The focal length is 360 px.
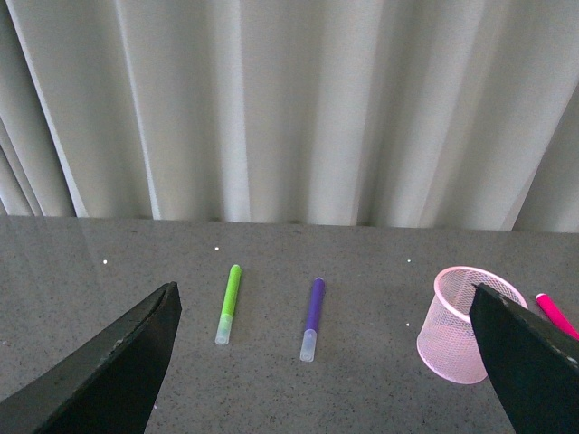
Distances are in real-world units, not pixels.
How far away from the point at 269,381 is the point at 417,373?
168mm

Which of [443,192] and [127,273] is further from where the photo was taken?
[443,192]

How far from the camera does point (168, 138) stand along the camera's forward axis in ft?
1.899

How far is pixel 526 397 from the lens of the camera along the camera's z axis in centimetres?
8.0

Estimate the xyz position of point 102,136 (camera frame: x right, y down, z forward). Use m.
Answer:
(-0.305, -0.140, 0.586)

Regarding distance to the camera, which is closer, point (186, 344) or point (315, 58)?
point (186, 344)

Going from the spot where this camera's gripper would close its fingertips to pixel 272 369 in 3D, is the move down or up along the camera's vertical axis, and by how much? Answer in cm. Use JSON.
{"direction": "down", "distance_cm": 14.3}

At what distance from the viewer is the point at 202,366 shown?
40.0cm

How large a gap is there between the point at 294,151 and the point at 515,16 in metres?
0.368

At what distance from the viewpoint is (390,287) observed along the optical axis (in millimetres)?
527

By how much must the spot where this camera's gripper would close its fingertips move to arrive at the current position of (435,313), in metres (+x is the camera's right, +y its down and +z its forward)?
(0.149, 0.077, 0.285)

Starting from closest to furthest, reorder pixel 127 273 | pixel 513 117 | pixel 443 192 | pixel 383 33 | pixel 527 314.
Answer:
pixel 527 314
pixel 383 33
pixel 127 273
pixel 513 117
pixel 443 192

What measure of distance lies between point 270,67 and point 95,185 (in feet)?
1.181

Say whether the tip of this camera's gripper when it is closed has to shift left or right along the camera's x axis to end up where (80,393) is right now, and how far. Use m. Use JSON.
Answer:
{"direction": "left", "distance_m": 0.044}

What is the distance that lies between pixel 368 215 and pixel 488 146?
0.777 ft

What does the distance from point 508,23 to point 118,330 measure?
62.9 cm

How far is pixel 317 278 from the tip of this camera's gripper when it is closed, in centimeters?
43.3

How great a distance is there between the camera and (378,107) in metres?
0.567

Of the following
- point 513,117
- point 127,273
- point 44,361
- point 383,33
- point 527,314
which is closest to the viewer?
point 527,314

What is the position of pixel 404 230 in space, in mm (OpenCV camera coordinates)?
(212, 14, 663)

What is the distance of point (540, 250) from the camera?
24.66 inches

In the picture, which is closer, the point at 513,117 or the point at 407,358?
the point at 407,358

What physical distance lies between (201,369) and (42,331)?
0.206 meters

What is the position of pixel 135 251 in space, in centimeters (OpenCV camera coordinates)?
(-24.5, 4.7, 57.2)

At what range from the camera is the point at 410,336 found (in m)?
0.451

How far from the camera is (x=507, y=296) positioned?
15.15 inches

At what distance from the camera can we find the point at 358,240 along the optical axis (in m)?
0.628
